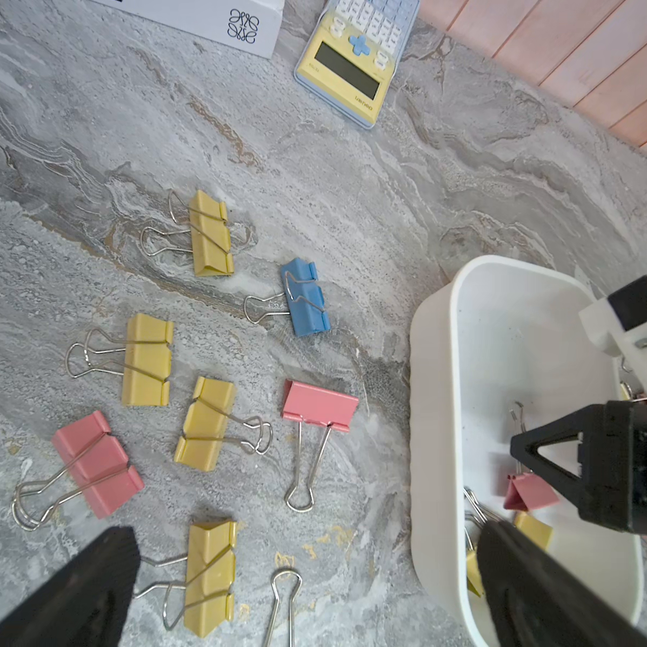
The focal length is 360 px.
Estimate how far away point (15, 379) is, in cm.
20.4
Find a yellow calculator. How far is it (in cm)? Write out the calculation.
Location: (354, 48)
Opposite edges: (313, 32), (397, 65)
Size in pixels = sqrt((397 - 313)^2 + (65 - 32)^2) = 90 px
Actual size: about 8.0 cm
Distance from the camera = focal length * actual size / size in pixels = 360 * 8.0 / 90 = 32.0 cm
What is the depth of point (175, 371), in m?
0.235
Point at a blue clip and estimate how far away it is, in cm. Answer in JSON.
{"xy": [304, 294], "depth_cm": 25.6}
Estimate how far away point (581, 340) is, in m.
0.302
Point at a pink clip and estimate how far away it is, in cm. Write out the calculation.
Location: (106, 459)
Opposite edges: (73, 422), (122, 504)
Size in pixels = sqrt((122 - 73)^2 + (504 - 422)^2) = 96 px
Actual size: about 4.9 cm
Distance from the camera = focal length * actual size / size in pixels = 360 * 4.9 / 96 = 18.4 cm
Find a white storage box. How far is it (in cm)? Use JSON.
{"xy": [502, 346], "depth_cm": 33.1}
